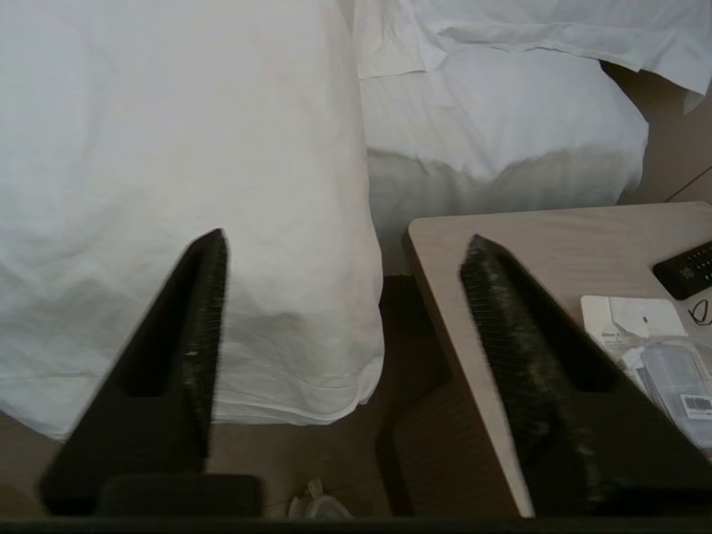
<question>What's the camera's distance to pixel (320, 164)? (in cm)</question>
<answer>Depth: 33.3cm.</answer>
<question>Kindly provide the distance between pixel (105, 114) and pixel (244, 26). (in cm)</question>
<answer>Somewhere around 11.5cm.</answer>
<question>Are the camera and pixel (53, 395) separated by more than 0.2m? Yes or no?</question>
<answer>yes</answer>
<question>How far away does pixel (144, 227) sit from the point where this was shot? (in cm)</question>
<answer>That's 29.2cm.</answer>
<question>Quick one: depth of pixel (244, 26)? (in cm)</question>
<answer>32.9cm or so.</answer>
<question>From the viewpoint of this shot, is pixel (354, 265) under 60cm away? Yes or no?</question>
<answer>yes</answer>
